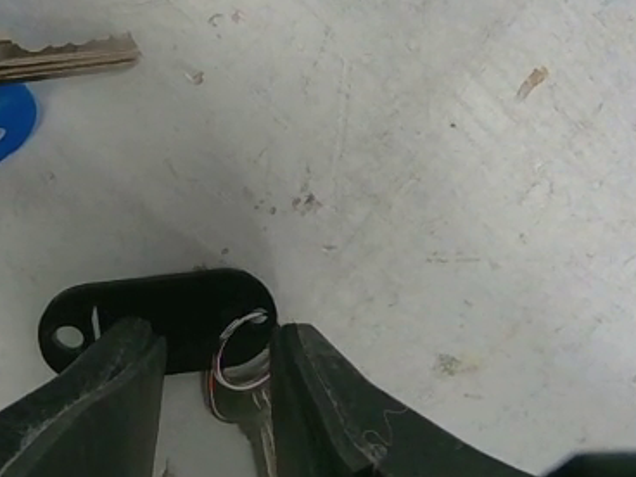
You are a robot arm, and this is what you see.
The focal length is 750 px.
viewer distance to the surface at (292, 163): 5.9 inches
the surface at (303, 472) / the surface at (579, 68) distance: 4.1 inches
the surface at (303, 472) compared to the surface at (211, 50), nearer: The surface at (303, 472)
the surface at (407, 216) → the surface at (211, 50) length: 2.1 inches
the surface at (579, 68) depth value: 6.2 inches
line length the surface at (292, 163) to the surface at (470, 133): 1.5 inches
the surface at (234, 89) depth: 5.5 inches
